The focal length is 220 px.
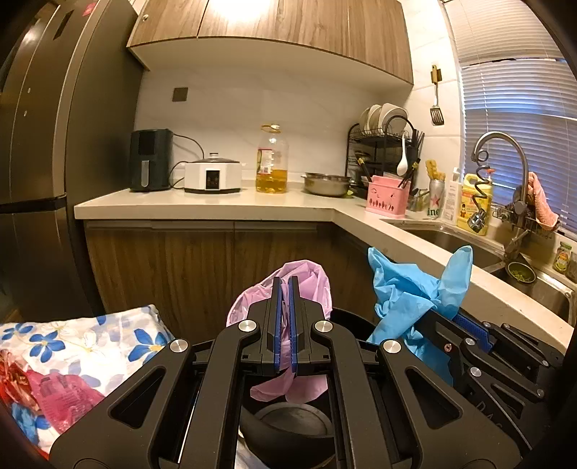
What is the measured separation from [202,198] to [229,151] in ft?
1.632

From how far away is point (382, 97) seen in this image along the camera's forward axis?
3.939 ft

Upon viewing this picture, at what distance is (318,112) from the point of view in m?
1.205

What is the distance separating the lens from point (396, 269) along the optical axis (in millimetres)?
164

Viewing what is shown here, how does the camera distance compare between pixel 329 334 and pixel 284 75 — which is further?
pixel 284 75

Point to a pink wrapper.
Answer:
[61, 397]

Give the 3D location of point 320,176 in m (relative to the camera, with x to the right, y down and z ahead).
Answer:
(0.173, -0.270, 1.087)

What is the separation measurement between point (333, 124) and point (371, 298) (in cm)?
109.6

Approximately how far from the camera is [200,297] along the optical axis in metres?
0.756

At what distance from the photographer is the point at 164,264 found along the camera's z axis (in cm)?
69.1

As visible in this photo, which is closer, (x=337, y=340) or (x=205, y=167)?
(x=337, y=340)

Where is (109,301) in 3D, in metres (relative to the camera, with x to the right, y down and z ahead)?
(-0.747, 0.304, 0.668)

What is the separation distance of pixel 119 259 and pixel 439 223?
1281 millimetres

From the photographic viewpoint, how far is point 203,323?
788 millimetres

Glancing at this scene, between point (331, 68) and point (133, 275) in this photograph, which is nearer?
point (133, 275)

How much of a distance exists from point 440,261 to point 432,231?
493mm

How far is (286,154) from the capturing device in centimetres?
104.2

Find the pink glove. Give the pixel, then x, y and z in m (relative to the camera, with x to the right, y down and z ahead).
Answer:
[310,288], at (0.015, 0.037, 0.136)
